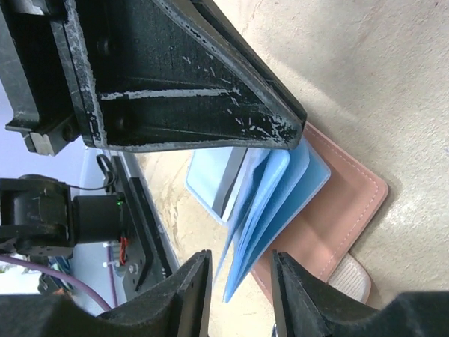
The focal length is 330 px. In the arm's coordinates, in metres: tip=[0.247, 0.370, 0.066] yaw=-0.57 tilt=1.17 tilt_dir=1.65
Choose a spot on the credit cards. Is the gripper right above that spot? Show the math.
Credit cards: at (275, 202)
Spot straight below the gripper: (320, 254)
Gap right in the image ≈ 0.002 m
Gap up in the image ≈ 0.028 m
Image right, in the arm's axes = (cos(yaw), sin(yaw)) = (cos(-0.57), sin(-0.57)) = (0.842, -0.540)
Image up, in the arm's axes = (-sin(yaw), cos(yaw)) = (0.540, 0.842)
Move = gap right × image right + gap up × image up = 0.002 × (0.842, -0.540) + 0.028 × (0.540, 0.842) = (0.017, 0.022) m
Target = tip + move = (0.247, 0.370) + (0.017, 0.022) = (0.264, 0.392) m
Distance to move = √(0.017² + 0.022²) = 0.028 m
Lined up (within 0.02 m)? 0.028 ≥ 0.02, so no
